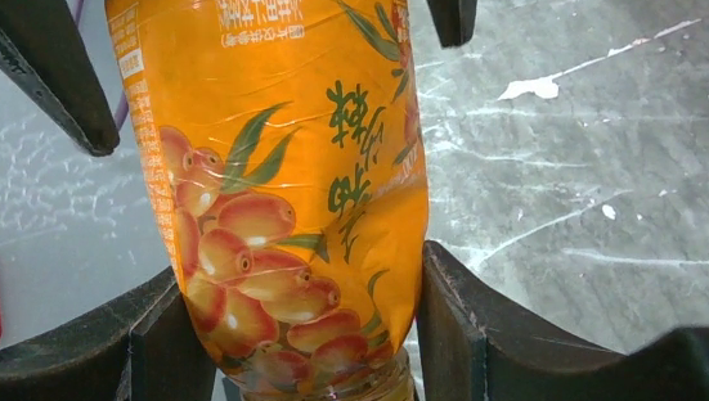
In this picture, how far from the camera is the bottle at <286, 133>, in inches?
Estimated at 3.7 inches.
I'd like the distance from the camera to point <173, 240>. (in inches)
About 4.1 inches.
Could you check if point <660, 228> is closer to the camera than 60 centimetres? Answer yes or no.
yes
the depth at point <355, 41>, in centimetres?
9.7 centimetres from the camera.
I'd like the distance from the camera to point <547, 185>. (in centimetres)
Approximately 31.8 centimetres.
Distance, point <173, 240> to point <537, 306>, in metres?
It comes to 0.251 metres.
